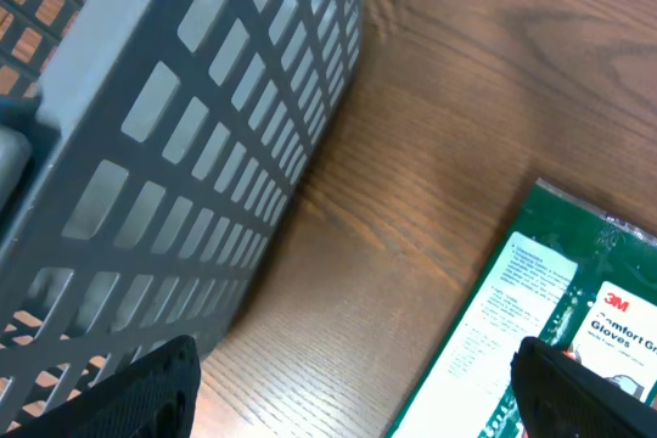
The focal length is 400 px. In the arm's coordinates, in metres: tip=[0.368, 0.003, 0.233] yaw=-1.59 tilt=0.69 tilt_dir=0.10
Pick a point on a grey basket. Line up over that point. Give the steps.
Grey basket: at (191, 86)
Going straight down, the gripper lands at: (378, 326)
Error right in the image: about -0.066 m
Error up in the image: about 0.097 m
Image right, in the arm's axes = (cos(yaw), sin(yaw)) = (cos(-1.59), sin(-1.59)) = (-0.019, -1.000)
Image up, in the arm's axes = (-sin(yaw), cos(yaw)) = (1.000, -0.019)
Move = error right * image right + error up * image up = -0.066 * (-0.019, -1.000) + 0.097 * (1.000, -0.019) = (0.098, 0.064) m
New position = tip + move = (0.368, 0.003) + (0.098, 0.064) = (0.466, 0.067) m
Length of the move = sqrt(0.098^2 + 0.064^2) = 0.117 m
Lined up before the move (within 0.02 m)? 0.117 >= 0.02, so no
